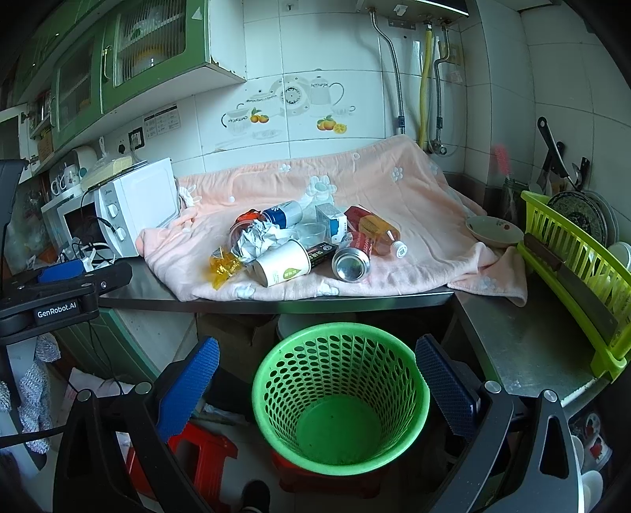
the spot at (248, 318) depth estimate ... 0.834 m
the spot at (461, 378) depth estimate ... 0.070 m
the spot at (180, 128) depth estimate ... 0.689 m
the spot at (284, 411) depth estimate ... 0.411 m
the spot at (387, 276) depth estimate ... 0.429 m
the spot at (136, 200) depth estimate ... 0.547 m
